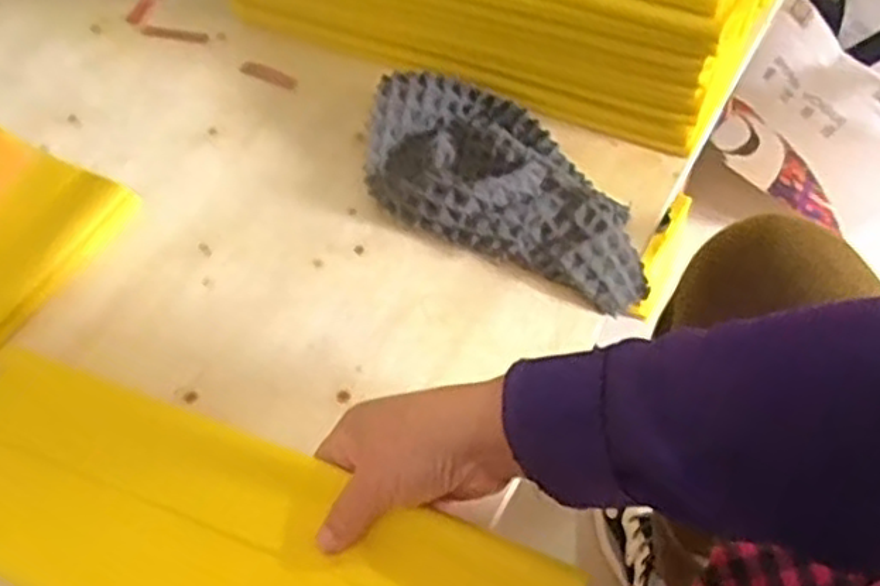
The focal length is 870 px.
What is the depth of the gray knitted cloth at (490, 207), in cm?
57.0
